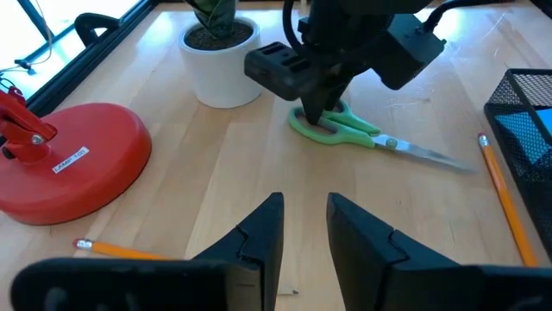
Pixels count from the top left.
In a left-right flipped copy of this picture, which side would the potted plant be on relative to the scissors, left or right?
right

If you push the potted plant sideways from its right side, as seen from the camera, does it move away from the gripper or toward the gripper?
away from the gripper

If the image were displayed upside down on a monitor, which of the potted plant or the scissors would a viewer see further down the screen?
the potted plant

